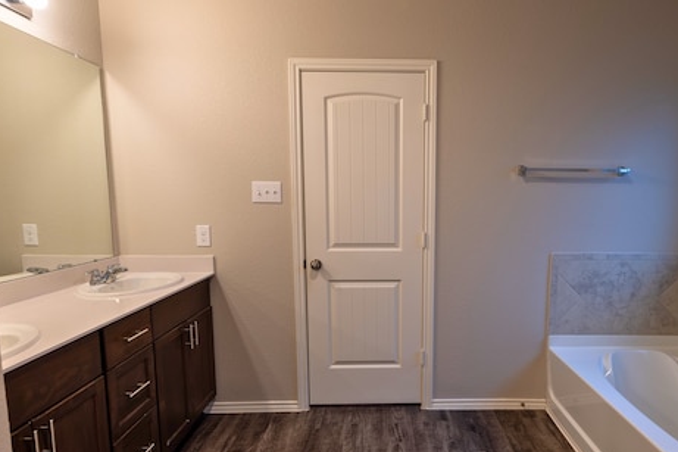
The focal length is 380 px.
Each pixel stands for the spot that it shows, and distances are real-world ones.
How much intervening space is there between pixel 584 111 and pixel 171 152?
2304 millimetres

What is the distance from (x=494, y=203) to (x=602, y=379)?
1.06 metres

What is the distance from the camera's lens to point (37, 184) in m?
1.89

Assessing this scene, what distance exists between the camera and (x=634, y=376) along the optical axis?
1.91 m

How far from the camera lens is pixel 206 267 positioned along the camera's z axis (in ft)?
7.58

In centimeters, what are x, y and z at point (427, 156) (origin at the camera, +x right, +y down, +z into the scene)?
(51, -38, 212)

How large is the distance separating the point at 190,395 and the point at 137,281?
2.18 feet

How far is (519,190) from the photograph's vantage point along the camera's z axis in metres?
2.08

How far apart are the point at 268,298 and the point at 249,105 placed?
1.08m

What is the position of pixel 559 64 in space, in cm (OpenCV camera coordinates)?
(122, -89, 200)

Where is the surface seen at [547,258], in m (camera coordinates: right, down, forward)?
(1.23, 0.19, 2.09)

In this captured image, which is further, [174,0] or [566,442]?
[174,0]

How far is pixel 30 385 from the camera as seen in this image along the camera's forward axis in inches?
47.2

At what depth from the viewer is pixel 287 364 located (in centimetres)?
232

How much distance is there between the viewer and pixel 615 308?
6.75 ft

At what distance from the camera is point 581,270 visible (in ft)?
6.77

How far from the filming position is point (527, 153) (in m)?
2.05

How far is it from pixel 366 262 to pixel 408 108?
0.90 meters

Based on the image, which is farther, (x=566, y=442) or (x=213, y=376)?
(x=213, y=376)

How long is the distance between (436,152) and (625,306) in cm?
147
